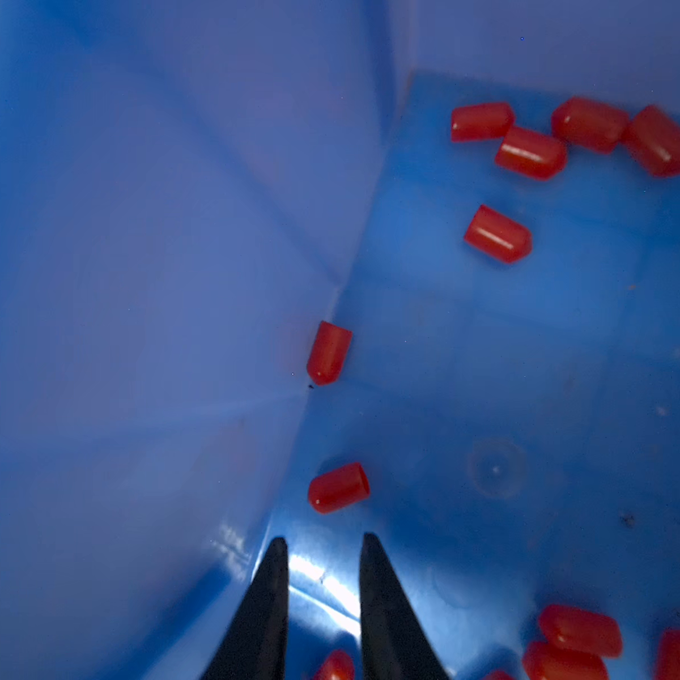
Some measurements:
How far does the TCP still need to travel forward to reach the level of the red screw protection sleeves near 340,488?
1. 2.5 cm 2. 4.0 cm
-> 1
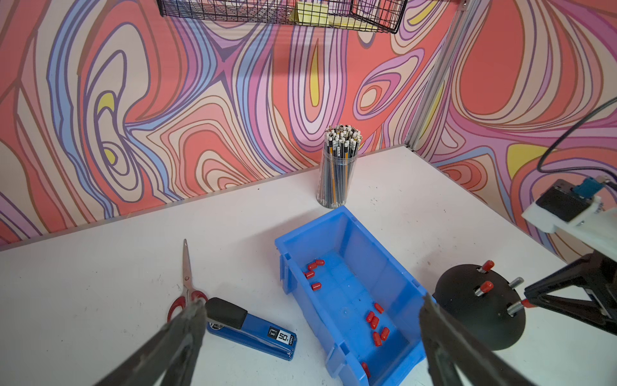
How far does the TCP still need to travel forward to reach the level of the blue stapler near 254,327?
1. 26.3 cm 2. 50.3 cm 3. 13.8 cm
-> 3
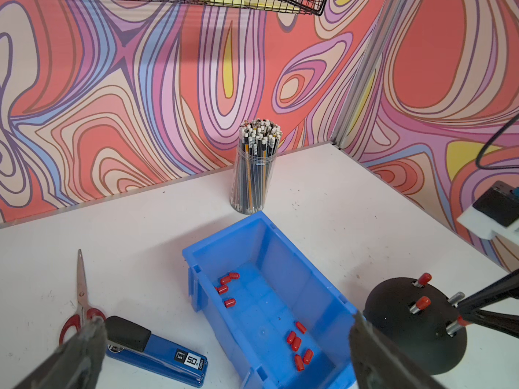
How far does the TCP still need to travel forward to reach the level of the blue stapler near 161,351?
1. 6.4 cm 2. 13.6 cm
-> 2
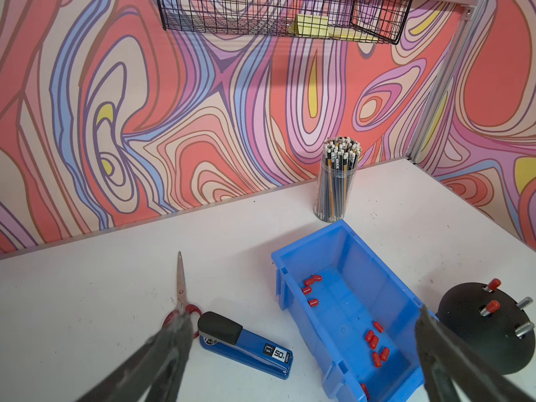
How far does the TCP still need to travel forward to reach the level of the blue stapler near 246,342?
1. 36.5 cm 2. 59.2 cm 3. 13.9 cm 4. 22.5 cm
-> 3
